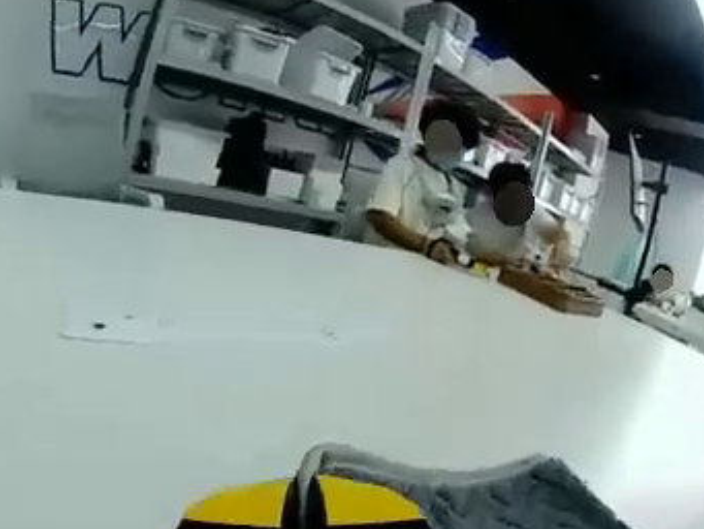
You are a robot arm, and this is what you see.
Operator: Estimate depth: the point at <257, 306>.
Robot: Roughly 45 cm
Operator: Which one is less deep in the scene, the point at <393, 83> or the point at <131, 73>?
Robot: The point at <131, 73>
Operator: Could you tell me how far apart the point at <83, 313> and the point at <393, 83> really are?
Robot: Roughly 302 cm
